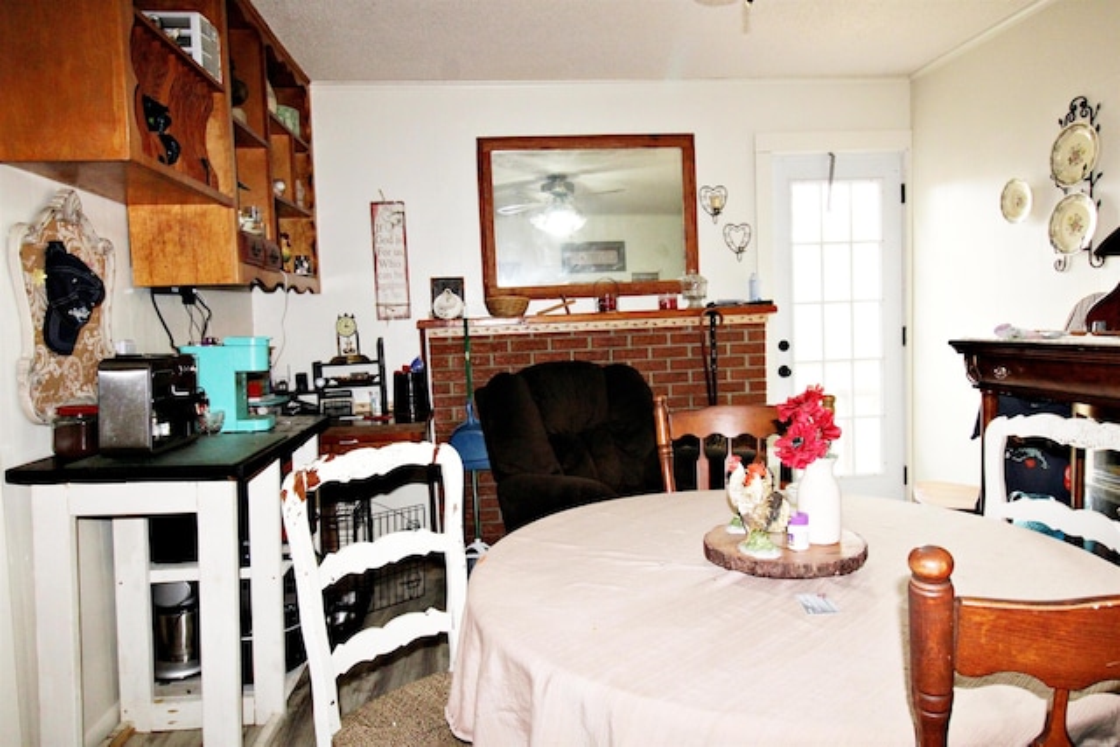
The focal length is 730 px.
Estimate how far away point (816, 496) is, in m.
1.354
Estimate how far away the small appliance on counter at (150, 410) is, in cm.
201.0
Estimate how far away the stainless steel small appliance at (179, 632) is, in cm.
245.5
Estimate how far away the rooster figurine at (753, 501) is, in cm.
136.1
